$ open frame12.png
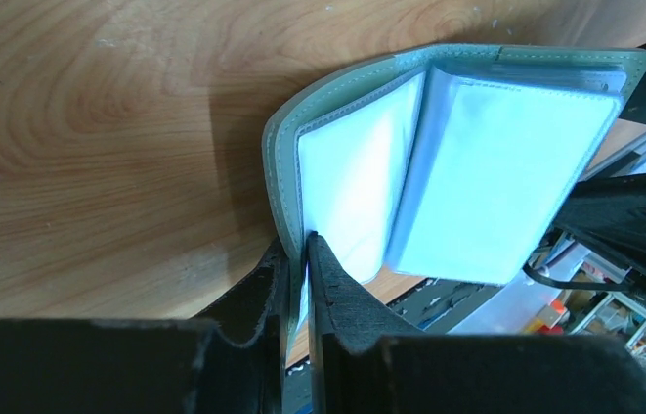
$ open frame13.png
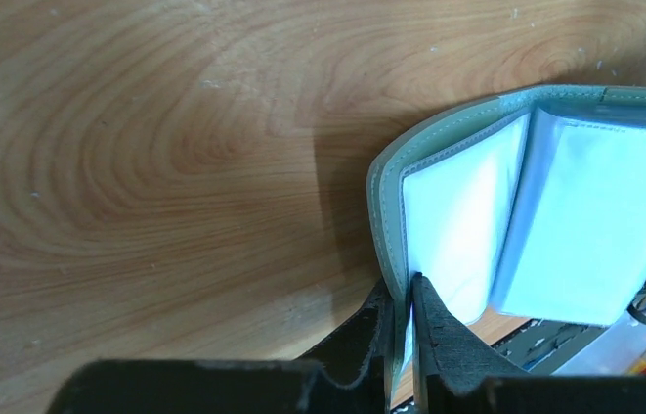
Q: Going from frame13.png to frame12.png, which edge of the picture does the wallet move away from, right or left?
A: right
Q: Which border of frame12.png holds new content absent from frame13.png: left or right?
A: right
